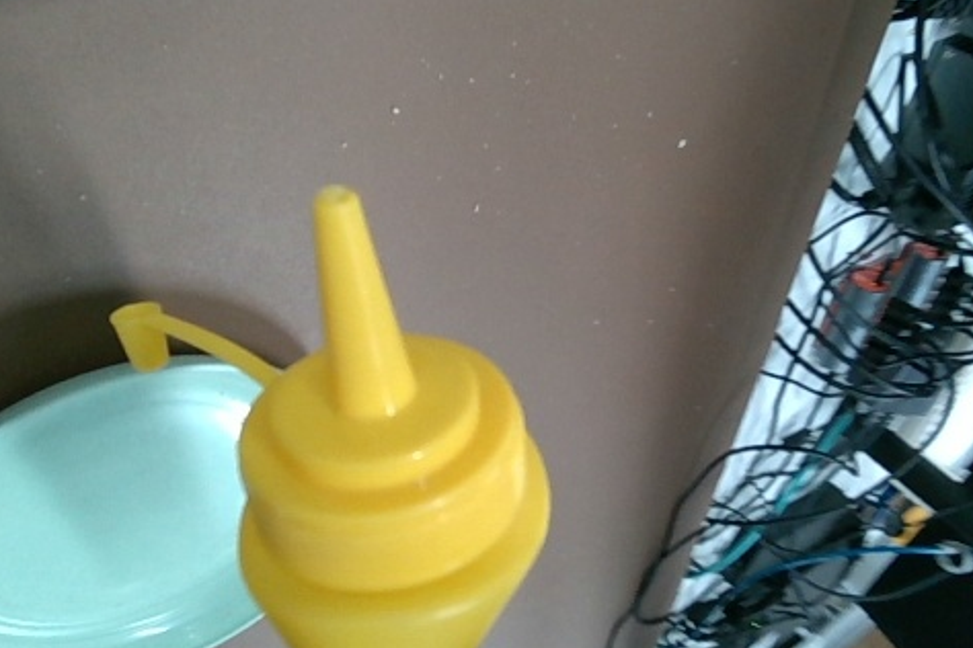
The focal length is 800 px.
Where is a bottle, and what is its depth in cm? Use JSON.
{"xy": [386, 484], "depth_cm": 8.9}
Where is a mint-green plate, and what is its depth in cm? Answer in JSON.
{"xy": [66, 544], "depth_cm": 34.1}
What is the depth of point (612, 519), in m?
0.667
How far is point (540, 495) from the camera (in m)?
0.104
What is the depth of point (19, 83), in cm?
23.1
